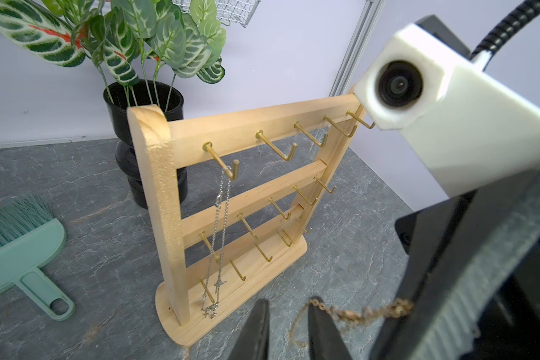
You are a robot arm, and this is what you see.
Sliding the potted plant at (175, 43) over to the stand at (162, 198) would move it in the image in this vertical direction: down.
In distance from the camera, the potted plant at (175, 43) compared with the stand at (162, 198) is farther.
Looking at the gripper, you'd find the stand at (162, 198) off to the left in this shot.
